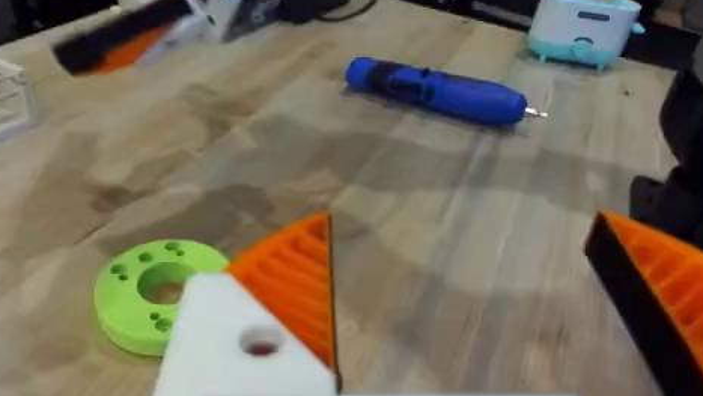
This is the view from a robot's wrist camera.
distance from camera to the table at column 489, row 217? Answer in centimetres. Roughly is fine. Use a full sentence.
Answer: The distance from the camera to the table at column 489, row 217 is 49 cm.
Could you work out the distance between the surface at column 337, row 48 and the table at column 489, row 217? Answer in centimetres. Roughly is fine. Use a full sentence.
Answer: The direct distance between the surface at column 337, row 48 and the table at column 489, row 217 works out to 37 cm.
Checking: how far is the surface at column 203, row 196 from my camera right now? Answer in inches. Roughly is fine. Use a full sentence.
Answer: The camera is separated from the surface at column 203, row 196 by 18 in.
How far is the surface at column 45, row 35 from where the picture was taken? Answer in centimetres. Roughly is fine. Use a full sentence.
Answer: The camera sees the surface at column 45, row 35 at a depth of 67 cm.
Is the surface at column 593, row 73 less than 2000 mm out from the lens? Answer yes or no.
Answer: yes
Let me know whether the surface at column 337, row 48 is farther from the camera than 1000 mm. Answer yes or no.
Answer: no
